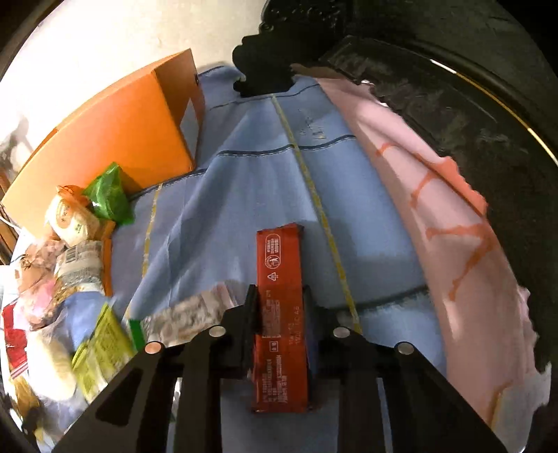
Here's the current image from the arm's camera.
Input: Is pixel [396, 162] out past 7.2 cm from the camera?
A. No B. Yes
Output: B
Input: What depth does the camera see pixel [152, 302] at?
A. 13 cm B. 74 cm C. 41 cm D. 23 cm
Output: A
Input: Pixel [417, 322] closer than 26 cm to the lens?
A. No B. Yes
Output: B
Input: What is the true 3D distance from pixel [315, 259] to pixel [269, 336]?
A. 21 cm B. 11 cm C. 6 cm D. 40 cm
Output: C
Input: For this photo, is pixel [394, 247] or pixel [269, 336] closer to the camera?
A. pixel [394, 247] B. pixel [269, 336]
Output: B
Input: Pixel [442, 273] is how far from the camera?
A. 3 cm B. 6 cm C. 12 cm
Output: C
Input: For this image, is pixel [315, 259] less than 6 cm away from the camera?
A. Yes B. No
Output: B
